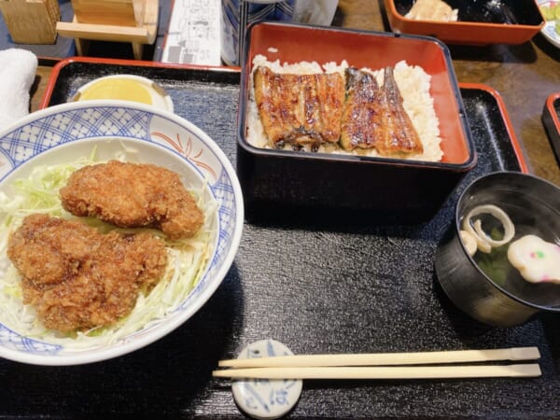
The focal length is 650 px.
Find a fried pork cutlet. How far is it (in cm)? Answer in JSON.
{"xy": [82, 270], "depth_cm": 38.6}
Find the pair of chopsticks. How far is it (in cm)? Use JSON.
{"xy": [384, 364], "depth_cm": 42.2}
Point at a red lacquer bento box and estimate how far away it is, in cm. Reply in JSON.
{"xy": [353, 172], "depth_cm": 44.7}
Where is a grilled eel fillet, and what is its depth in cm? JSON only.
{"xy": [300, 107], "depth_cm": 49.7}
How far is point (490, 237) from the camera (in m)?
0.462
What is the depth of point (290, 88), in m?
0.507
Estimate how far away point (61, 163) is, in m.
0.431
